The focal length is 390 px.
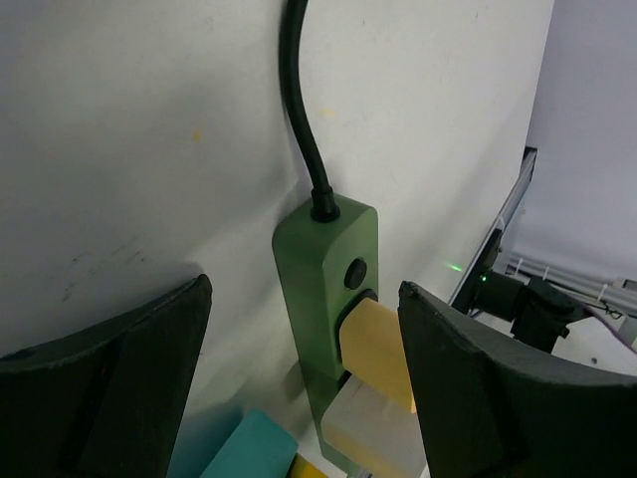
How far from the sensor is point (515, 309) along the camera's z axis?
0.535 meters

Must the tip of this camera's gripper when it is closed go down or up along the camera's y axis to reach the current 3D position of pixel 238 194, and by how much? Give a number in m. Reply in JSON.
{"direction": "up", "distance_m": 0.036}

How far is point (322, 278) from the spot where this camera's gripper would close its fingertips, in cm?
2.2

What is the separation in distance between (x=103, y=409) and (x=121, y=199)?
0.196 ft

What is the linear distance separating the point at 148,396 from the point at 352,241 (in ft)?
0.347

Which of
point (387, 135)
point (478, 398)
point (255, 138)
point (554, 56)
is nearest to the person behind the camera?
point (478, 398)

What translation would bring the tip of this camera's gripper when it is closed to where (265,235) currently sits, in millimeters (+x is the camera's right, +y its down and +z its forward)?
(-17, -20, 22)

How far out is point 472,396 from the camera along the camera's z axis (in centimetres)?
7.8

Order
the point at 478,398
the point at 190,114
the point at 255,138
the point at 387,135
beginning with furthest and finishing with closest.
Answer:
the point at 387,135, the point at 255,138, the point at 190,114, the point at 478,398

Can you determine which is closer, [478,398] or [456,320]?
[478,398]

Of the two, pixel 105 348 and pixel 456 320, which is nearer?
pixel 105 348

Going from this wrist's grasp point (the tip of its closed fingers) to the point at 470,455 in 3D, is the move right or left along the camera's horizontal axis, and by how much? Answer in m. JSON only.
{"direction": "right", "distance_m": 0.037}

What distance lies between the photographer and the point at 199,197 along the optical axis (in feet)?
0.446

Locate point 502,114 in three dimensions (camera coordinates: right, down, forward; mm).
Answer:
(204, -141, 426)

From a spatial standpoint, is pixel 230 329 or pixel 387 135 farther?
pixel 387 135

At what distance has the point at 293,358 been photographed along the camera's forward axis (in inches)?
9.04

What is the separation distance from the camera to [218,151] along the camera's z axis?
13.6cm

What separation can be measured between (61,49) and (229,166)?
6.2cm

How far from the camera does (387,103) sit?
0.219 meters

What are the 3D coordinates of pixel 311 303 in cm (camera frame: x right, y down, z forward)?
(-0.3, 3.0, 18.7)

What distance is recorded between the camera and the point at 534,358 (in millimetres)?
79

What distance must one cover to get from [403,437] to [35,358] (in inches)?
6.65

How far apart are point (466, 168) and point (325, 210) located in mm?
262

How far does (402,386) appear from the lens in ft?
0.594

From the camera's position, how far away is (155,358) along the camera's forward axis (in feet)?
0.340

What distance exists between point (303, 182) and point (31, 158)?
0.108 metres

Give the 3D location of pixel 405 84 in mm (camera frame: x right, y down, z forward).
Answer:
(52, -93, 229)
